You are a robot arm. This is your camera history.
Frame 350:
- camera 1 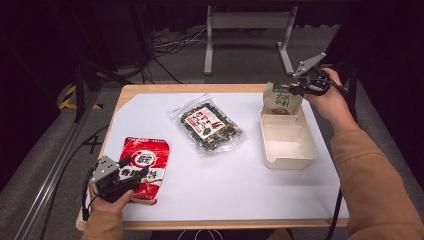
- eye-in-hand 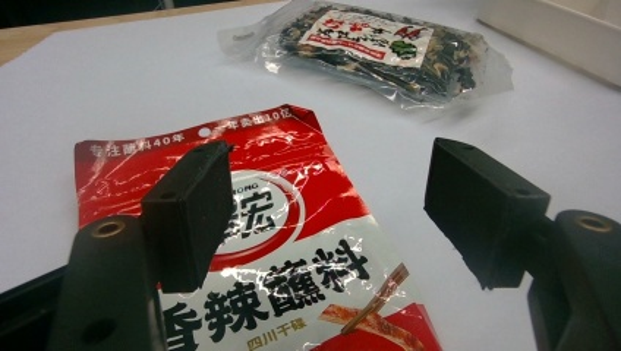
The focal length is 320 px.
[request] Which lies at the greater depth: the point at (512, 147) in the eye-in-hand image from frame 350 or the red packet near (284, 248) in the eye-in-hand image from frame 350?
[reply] Farther: the point at (512, 147) in the eye-in-hand image from frame 350
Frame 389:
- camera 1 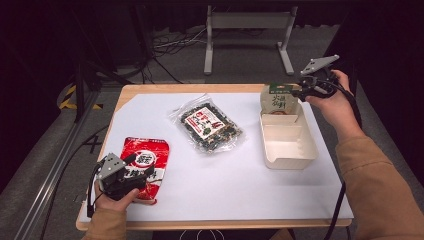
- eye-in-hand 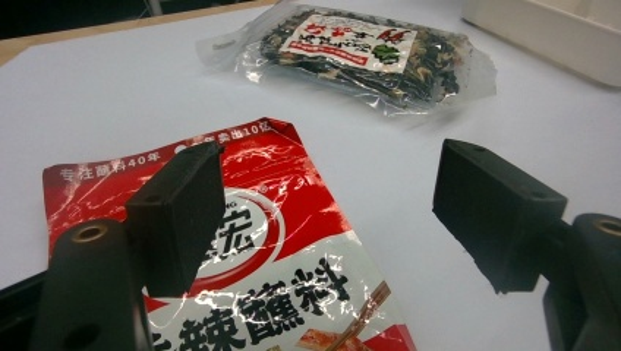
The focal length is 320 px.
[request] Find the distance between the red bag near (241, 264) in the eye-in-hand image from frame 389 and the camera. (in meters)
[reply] 0.172 meters, roughly.
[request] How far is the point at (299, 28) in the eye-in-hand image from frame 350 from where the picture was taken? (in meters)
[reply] Its depth is about 0.336 meters.
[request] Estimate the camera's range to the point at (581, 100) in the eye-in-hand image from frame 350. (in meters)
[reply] Roughly 0.314 meters from the viewpoint.
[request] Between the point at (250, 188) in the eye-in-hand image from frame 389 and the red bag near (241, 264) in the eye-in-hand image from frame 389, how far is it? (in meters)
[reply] About 0.050 meters.
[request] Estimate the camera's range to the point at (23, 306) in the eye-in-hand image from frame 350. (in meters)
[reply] Approximately 0.063 meters.
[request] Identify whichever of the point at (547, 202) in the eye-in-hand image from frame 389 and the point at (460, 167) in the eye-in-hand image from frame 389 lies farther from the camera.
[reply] The point at (460, 167) in the eye-in-hand image from frame 389.
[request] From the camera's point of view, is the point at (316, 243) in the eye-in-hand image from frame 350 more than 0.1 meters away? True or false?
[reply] true
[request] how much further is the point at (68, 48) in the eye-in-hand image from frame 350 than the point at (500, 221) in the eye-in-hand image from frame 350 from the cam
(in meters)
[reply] My estimate is 0.236 meters.
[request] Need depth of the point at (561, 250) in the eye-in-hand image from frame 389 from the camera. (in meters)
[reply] I'd say 0.069 meters.
